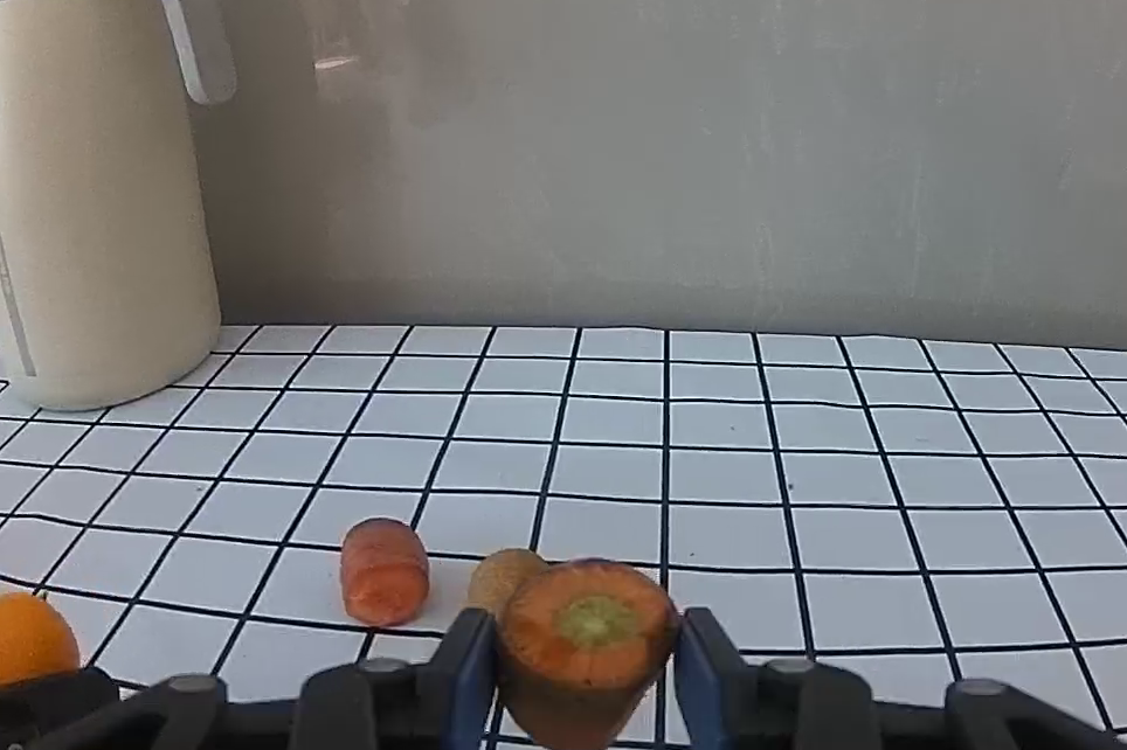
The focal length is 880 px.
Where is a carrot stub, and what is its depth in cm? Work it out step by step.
Position in the image: (384, 560)
Edge pixels: (385, 518), (385, 626)
Span in the image = 626 − 518 = 108 px
Actual span ≈ 3.5 cm
Depth = focal length × actual span / span in the image = 880 × 3.5 / 108 = 28.5 cm
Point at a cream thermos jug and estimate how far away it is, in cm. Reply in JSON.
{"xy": [91, 6], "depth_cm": 32.8}
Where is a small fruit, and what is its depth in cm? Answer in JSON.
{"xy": [13, 639], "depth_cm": 16.8}
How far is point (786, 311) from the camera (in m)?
0.492
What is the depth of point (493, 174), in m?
0.470
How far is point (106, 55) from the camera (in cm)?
34.1
